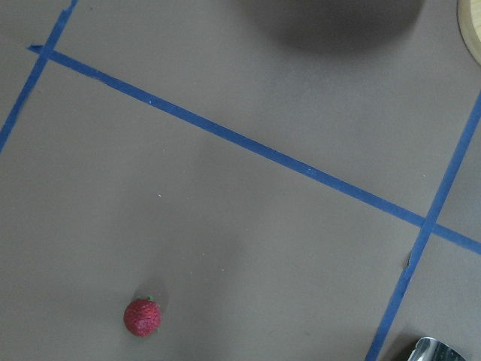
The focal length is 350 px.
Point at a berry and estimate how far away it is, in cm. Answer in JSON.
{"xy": [141, 317], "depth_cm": 29.3}
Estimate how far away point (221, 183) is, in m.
0.325
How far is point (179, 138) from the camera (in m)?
0.327
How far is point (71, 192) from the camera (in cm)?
32.4
